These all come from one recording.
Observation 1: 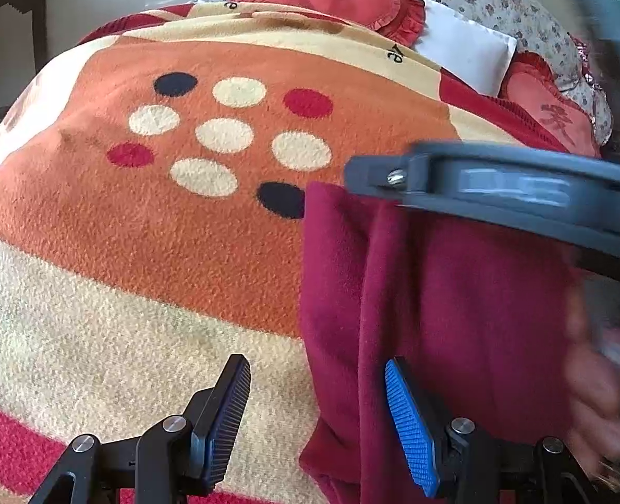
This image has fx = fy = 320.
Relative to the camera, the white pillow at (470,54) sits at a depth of 57.5 cm.
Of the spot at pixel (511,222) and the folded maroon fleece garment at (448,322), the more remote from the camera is the folded maroon fleece garment at (448,322).
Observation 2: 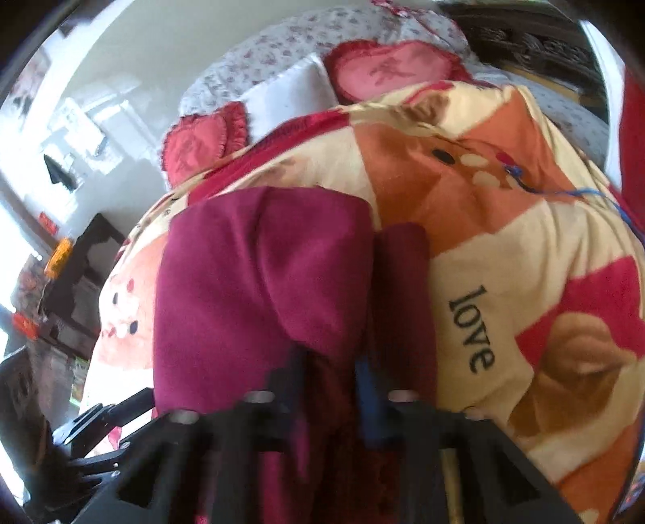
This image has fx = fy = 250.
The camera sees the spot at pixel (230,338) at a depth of 13.3 cm.
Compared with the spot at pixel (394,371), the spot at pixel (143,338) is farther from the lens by 19.1 cm.
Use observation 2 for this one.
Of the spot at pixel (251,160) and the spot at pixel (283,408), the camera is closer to the spot at pixel (283,408).
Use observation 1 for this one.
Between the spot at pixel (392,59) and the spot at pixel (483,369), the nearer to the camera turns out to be the spot at pixel (483,369).
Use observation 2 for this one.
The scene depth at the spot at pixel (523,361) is 11.6 cm.
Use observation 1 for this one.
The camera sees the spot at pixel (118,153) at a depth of 17.6 cm.
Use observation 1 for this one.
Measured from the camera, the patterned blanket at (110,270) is 13.7 cm away.
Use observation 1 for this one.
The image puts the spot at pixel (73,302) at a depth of 12.3 cm.
